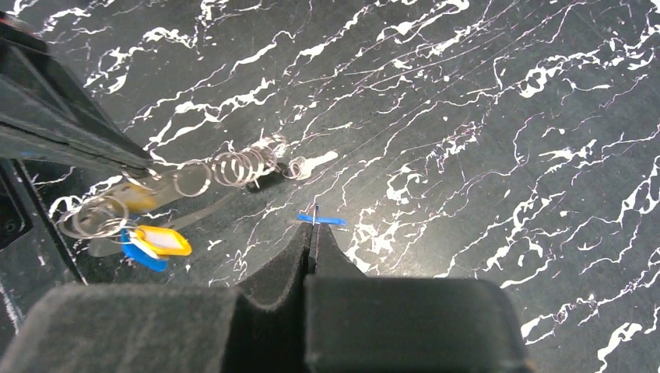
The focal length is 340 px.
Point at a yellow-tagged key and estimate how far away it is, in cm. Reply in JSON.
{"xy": [161, 240], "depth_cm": 19.1}
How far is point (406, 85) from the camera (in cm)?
38.0
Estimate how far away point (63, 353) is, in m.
0.030
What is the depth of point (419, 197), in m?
0.353
